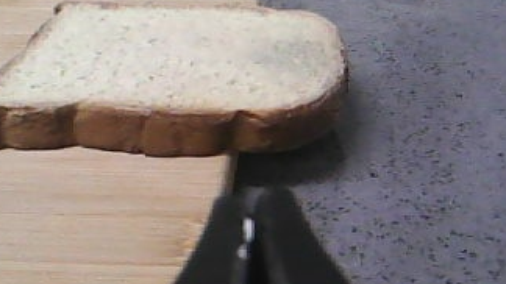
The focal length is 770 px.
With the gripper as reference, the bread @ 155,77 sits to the left.
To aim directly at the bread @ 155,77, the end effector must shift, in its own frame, down.
